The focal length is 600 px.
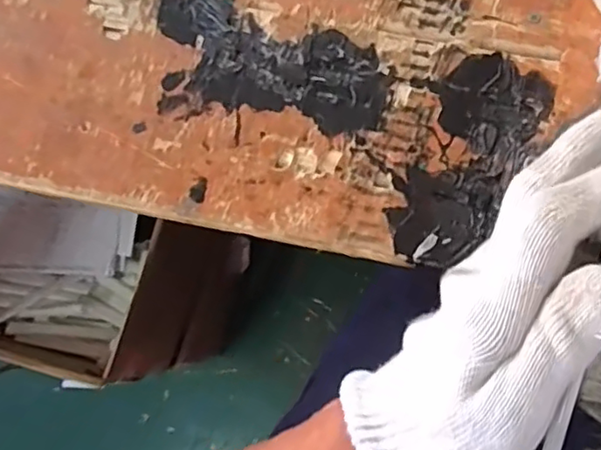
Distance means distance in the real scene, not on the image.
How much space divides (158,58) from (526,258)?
317 mm

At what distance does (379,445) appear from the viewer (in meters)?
0.25

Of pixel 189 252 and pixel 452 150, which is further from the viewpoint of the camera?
pixel 189 252

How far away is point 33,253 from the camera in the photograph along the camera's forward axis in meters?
1.02

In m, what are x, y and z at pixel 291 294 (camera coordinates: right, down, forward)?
(-0.007, 0.133, 1.240)

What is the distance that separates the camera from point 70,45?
46.3 cm

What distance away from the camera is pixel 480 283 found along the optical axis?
0.24m

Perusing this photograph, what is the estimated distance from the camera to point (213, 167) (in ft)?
1.39

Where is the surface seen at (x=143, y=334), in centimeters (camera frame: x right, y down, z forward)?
(-20.6, 14.9, 92.8)

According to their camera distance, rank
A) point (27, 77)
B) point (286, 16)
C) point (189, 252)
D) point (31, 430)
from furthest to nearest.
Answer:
1. point (31, 430)
2. point (189, 252)
3. point (27, 77)
4. point (286, 16)

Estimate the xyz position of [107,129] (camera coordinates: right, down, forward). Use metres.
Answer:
(-0.127, -0.067, 0.448)

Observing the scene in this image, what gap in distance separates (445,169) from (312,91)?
0.11 meters

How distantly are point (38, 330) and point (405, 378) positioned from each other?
2.789ft

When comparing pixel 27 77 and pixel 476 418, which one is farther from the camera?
pixel 27 77

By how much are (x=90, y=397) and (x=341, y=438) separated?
3.692 ft

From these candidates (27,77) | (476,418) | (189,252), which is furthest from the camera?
(189,252)

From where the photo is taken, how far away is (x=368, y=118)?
1.312 ft

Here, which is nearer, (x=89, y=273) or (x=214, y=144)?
(x=214, y=144)

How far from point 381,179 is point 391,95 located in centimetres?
5.8

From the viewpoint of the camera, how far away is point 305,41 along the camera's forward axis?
16.42 inches

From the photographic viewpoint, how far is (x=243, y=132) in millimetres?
420

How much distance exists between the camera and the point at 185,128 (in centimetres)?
43.3

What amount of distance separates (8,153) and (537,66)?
366 millimetres
